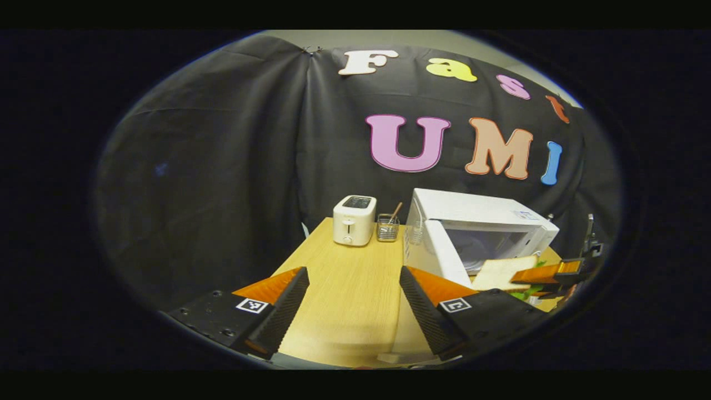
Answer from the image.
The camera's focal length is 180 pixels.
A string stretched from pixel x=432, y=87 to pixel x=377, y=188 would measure 542 mm.
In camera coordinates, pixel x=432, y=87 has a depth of 512 mm.
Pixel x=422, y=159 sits 623 mm from the camera.
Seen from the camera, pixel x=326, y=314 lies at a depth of 307 mm.
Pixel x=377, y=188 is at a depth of 724 mm.
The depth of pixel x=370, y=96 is 598 mm.
